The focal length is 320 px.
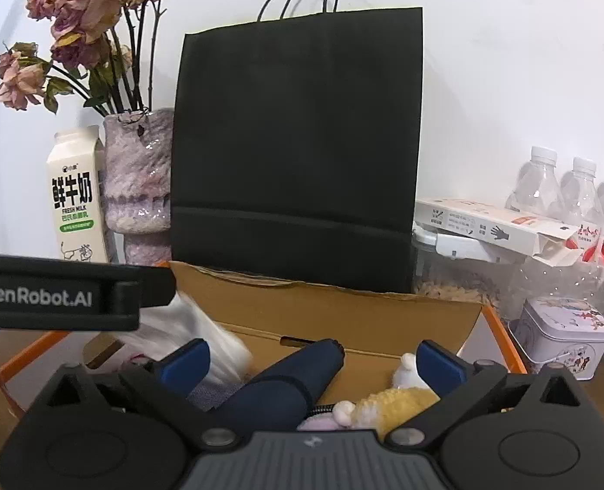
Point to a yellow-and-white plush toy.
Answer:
(394,404)

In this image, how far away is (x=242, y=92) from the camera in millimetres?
282

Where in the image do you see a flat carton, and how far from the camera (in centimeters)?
(491, 227), 23.5 centimeters

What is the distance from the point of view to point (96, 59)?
252 millimetres

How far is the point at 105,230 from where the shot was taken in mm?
366

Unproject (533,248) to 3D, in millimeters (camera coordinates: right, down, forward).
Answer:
(179, -1, 204)

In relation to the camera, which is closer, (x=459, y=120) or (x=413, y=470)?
(x=413, y=470)

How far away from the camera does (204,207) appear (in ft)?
1.066

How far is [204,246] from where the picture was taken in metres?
0.334

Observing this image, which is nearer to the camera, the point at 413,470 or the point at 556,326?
the point at 413,470

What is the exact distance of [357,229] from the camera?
0.278 m

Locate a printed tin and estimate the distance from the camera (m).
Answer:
(565, 335), 0.219 m

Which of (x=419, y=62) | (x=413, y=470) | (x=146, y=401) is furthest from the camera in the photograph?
(x=419, y=62)

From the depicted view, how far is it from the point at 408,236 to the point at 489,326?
104mm

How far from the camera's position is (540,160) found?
0.909 ft

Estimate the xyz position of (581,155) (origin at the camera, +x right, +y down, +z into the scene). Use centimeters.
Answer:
(34.7, -12.2, 27.9)

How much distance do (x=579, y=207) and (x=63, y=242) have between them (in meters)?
0.649

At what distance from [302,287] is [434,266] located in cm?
12.4

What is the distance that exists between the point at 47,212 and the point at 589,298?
1.030 meters

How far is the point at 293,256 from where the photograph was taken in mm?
305

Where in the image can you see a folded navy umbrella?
(292, 383)
